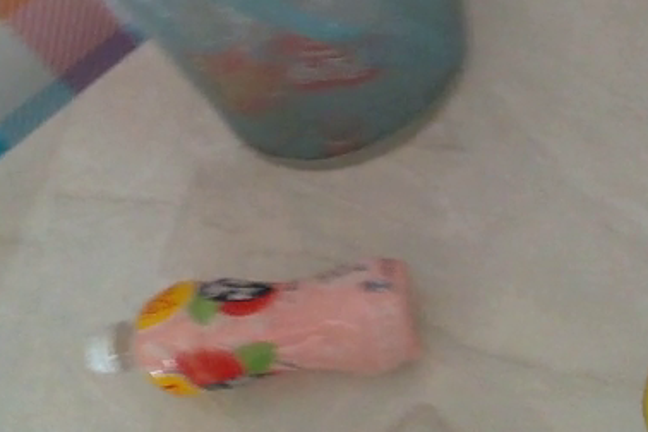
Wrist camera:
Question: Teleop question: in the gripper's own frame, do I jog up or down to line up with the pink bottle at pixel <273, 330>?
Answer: Down

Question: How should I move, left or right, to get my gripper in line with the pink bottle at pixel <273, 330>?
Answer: Left

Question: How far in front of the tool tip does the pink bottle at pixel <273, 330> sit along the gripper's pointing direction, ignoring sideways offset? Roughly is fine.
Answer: 22 centimetres

